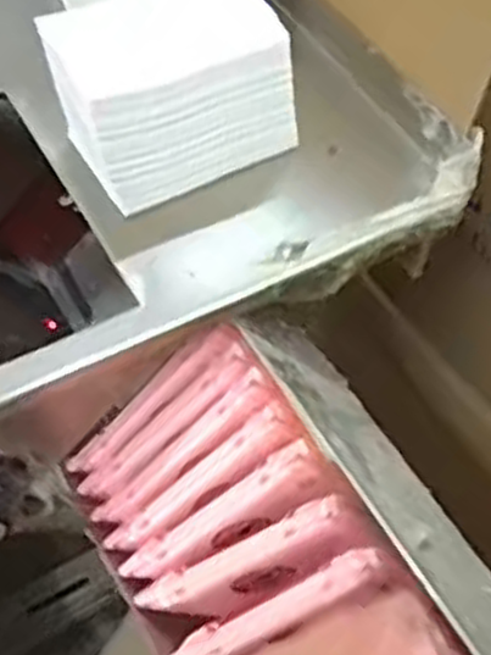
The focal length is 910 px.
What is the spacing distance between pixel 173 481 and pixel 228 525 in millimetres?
39

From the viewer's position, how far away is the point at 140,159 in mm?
435

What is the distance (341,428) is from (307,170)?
0.142 m

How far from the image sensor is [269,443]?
0.420 meters

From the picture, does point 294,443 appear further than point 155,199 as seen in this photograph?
No

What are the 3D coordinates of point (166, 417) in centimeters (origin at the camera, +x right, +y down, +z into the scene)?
(-4.0, 4.6, 46.0)

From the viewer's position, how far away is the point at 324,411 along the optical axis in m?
0.429

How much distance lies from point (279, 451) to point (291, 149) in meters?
0.161

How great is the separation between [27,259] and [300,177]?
0.220 meters

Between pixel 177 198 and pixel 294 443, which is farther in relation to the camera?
pixel 177 198

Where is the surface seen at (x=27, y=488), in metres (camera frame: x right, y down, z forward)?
(-0.116, 0.086, 0.485)

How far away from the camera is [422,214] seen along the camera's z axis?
17.96 inches

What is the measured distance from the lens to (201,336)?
460 mm

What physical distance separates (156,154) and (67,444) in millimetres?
158

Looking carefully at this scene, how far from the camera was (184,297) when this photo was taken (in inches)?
17.21

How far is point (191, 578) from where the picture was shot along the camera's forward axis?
16.92 inches

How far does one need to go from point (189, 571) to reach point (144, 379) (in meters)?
0.103

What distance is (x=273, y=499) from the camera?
42.0cm

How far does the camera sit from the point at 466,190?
45.7cm

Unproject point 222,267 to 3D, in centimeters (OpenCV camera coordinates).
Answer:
(-1.1, -2.9, 44.5)

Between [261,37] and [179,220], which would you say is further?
[179,220]
